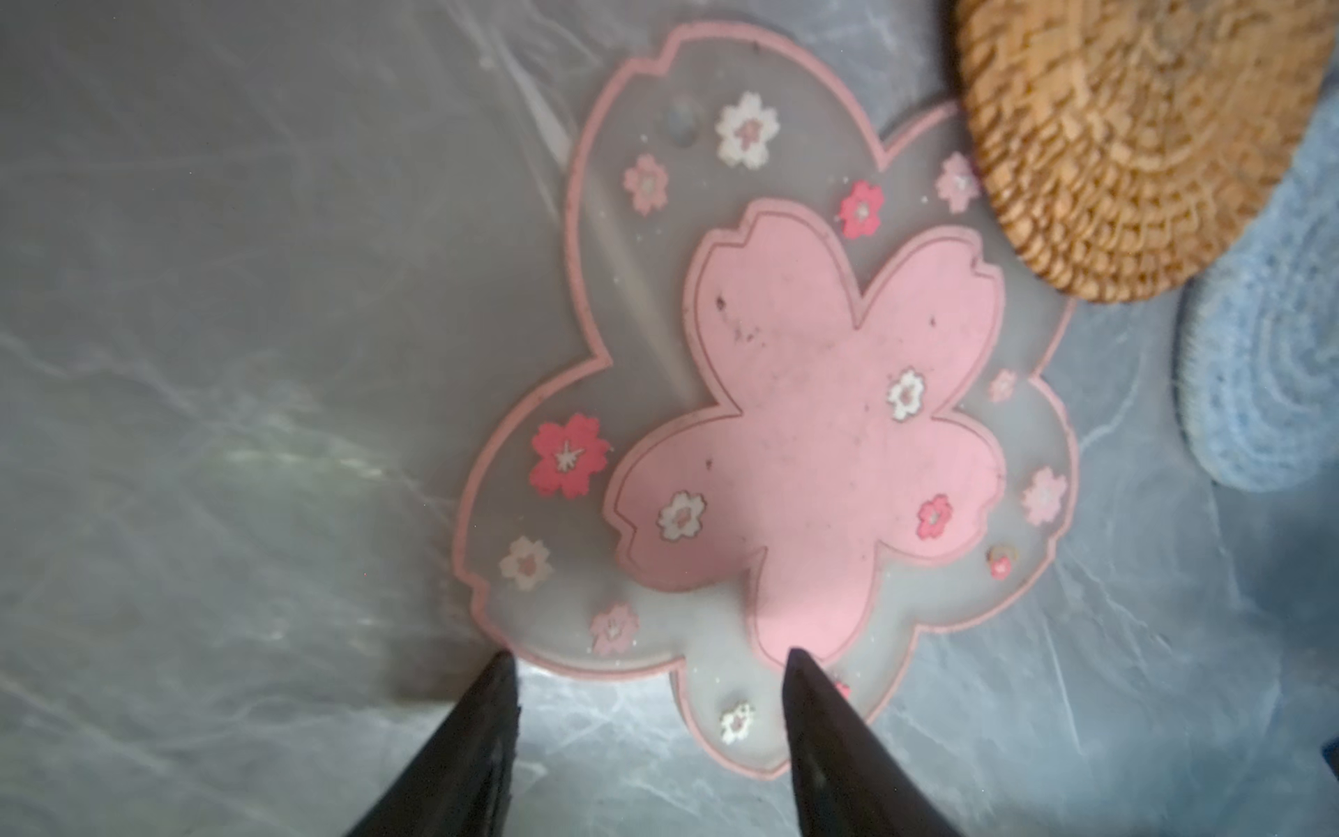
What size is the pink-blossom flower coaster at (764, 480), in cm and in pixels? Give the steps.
True size ~ 13.1 cm
Edges: (693, 734), (885, 140)
Size in the image = sqrt((885 - 693)**2 + (734 - 140)**2) = 624 px
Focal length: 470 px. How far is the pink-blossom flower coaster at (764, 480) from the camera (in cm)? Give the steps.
Depth = focal length * true size / size in the image = 470 * 13.1 / 624 = 9.9 cm
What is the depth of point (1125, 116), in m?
0.103
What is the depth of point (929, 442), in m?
0.113
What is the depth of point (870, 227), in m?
0.097
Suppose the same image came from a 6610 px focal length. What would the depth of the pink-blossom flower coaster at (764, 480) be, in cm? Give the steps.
Depth = focal length * true size / size in the image = 6610 * 13.1 / 624 = 138.8 cm
